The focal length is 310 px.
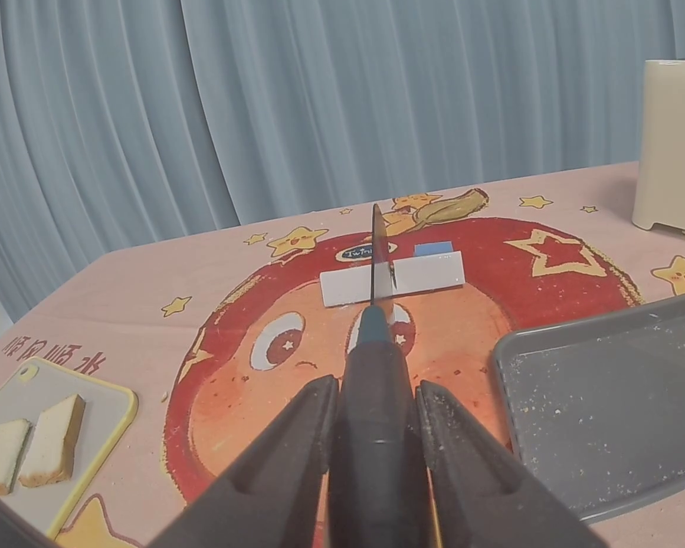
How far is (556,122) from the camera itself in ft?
2.419

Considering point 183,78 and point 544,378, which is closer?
point 544,378

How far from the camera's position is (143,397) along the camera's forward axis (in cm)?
21.3

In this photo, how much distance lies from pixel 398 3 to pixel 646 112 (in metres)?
0.778

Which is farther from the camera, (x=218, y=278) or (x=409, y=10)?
(x=409, y=10)

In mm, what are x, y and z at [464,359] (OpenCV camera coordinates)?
(72, 53, 176)

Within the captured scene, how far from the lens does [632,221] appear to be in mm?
220

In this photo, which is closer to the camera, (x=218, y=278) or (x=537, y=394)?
(x=537, y=394)

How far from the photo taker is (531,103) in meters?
0.709

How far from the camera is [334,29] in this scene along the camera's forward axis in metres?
0.701

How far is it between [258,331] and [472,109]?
84.0cm

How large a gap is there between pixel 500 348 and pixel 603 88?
1.057 metres

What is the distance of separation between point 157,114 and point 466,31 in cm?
104.3

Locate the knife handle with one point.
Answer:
(377, 416)

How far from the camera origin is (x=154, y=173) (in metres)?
1.045

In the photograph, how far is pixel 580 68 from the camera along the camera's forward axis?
62.5 cm

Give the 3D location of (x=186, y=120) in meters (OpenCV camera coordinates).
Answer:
(-0.534, -0.490, 0.888)

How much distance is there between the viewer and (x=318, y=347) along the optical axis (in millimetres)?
221

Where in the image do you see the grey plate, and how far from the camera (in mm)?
(639,398), 107 mm
